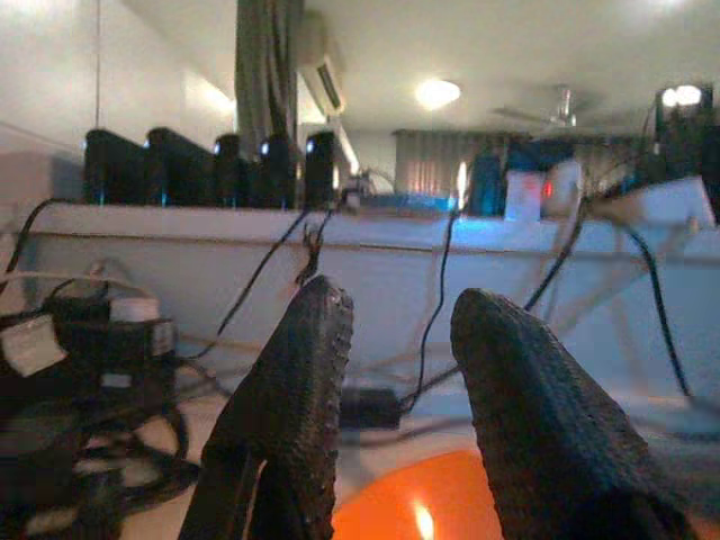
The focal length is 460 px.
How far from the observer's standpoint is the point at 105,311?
0.489m

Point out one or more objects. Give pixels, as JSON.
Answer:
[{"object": "orange bowl", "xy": [438, 506]}]

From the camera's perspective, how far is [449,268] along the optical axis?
532 millimetres

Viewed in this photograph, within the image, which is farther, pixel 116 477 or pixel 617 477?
pixel 116 477

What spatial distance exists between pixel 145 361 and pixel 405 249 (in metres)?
0.310

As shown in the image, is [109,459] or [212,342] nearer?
[109,459]

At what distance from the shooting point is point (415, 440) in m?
0.472

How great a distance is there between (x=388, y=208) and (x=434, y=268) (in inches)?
3.66

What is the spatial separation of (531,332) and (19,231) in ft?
2.241

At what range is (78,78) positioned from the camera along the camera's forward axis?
2.279 ft

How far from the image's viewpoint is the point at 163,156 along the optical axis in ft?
1.987

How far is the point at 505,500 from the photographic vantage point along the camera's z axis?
0.068 meters

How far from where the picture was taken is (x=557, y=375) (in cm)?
6.8

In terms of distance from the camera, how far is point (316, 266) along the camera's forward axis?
21.22 inches

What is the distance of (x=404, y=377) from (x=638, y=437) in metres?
0.486

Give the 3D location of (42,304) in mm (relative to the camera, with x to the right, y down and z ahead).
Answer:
(-349, 34, 487)

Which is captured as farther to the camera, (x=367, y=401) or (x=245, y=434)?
(x=367, y=401)

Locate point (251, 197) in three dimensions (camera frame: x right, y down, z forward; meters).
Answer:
(-0.155, -0.102, 0.619)
